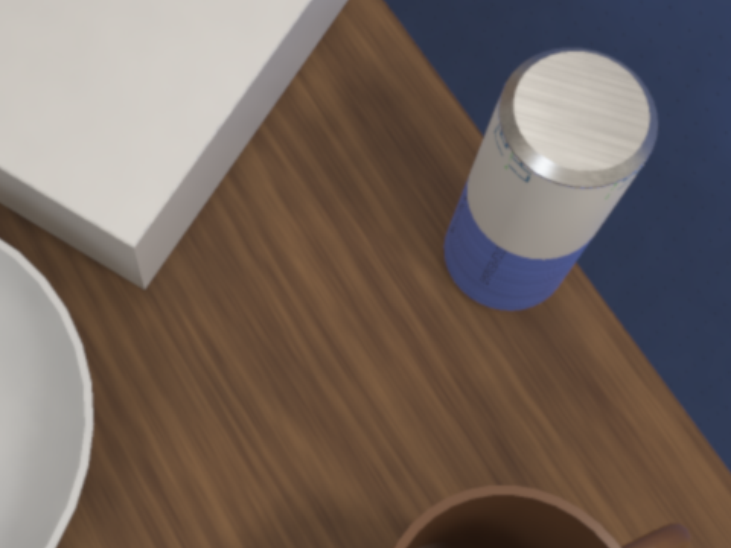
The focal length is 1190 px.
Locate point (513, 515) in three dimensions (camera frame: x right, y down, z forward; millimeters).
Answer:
(50, 82, 414)

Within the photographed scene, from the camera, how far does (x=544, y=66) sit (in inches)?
16.12

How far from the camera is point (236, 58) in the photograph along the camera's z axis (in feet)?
1.628

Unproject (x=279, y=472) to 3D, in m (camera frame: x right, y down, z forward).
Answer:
(-0.035, 0.081, 0.487)

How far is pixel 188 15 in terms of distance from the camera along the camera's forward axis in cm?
50.2

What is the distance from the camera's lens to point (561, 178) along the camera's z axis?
1.306ft

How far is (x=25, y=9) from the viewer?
496mm

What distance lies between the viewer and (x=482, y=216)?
45.4 centimetres

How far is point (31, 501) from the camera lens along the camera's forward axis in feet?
1.496

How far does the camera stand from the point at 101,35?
495 mm

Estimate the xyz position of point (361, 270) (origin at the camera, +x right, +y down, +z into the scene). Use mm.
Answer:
(-2, -2, 522)

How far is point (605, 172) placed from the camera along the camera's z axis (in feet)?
1.306
